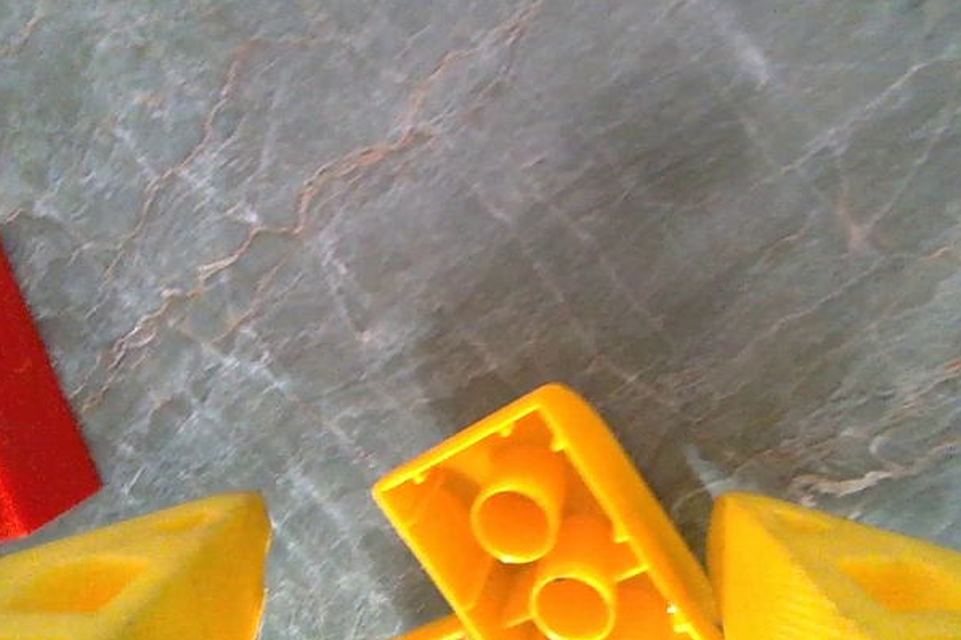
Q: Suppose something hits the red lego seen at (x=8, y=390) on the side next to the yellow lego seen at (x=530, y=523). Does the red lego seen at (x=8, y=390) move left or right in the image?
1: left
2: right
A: 1
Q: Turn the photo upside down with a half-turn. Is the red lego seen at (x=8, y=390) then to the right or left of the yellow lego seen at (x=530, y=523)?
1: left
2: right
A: 2
